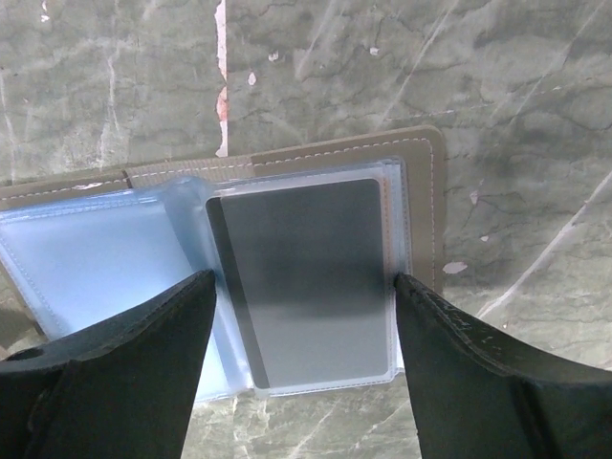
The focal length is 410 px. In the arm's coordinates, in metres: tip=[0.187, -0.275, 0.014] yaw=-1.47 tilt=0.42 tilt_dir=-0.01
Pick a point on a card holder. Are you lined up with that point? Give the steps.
Card holder: pixel (297, 236)
Spot straight below the gripper: (304, 280)
Offset right in the image ≈ -0.002 m
Offset up in the image ≈ 0.019 m
Image right, in the arm's axes = (cos(yaw), sin(yaw)) = (cos(-1.47), sin(-1.47)) = (0.101, -0.995)
Image up, in the arm's axes = (-sin(yaw), cos(yaw)) = (0.995, 0.101)
Move = offset right × image right + offset up × image up = -0.002 × (0.101, -0.995) + 0.019 × (0.995, 0.101) = (0.019, 0.004) m
New position = tip + move = (0.187, -0.275) + (0.019, 0.004) = (0.206, -0.271) m
Distance to move = √(0.019² + 0.004²) = 0.019 m
Lined up (within 0.02 m)? 0.019 < 0.02, so yes
